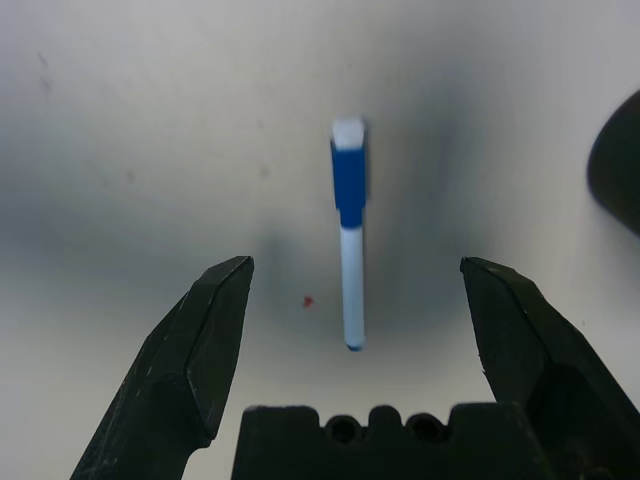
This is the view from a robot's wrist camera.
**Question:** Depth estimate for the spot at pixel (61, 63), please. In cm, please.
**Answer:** 12.5

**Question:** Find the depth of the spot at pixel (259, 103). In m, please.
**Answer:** 0.134

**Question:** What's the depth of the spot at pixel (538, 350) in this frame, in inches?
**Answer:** 3.1

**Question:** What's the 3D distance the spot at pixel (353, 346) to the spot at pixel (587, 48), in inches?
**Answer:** 6.0

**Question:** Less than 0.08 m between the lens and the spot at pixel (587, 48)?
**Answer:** nope

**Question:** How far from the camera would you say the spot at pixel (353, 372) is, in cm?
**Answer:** 20.8

